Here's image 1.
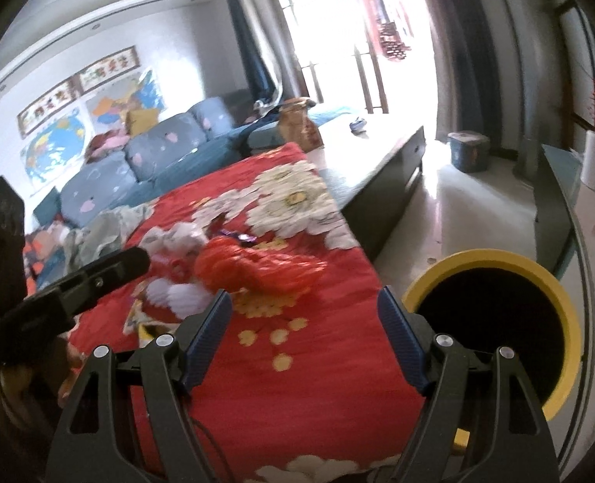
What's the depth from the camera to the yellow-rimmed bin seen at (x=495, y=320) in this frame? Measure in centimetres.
27.3 centimeters.
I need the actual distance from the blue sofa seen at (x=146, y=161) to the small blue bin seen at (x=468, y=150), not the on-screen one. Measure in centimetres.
The distance is about 293.8 centimeters.
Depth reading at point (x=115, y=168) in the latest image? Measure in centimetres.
189.4 centimeters.
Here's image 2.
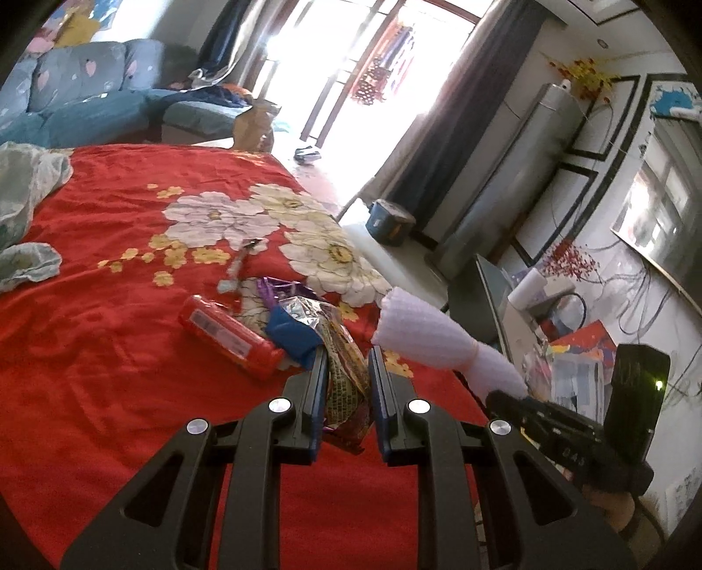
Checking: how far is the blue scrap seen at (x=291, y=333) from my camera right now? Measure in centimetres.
Depth: 22.5 centimeters.
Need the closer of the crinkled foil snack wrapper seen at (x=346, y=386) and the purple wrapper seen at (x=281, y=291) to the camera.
The crinkled foil snack wrapper.
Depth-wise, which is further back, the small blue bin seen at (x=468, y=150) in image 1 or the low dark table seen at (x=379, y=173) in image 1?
The farther one is the small blue bin.
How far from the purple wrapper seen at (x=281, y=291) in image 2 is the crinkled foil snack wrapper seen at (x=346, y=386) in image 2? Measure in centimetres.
roughly 17.9 centimeters
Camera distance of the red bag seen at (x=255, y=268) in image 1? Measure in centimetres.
24.4 centimeters.
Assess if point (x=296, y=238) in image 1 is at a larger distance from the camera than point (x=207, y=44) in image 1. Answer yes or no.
no
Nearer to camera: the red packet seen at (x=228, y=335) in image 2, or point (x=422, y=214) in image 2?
The red packet seen at (x=228, y=335) in image 2, I think.
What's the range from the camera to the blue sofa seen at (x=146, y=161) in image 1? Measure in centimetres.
About 210.2 centimeters from the camera.
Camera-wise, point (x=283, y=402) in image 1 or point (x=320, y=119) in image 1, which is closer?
point (x=283, y=402) in image 1
